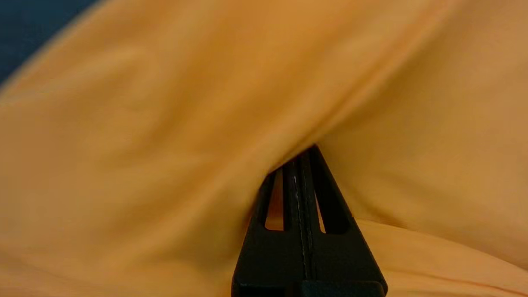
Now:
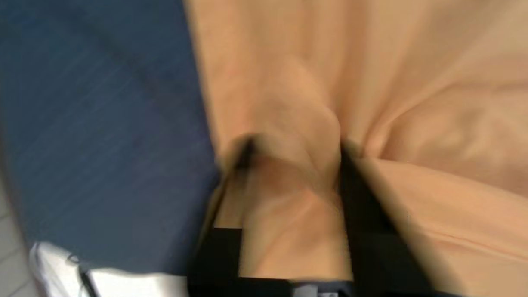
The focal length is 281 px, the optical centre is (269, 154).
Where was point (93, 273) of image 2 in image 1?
out of view
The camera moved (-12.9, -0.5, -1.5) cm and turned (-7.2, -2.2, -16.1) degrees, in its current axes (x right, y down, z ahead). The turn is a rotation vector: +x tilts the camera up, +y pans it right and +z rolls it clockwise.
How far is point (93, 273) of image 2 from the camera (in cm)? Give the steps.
Same point in image 1: out of view, so can't triangulate
Depth ≈ 19.1 cm
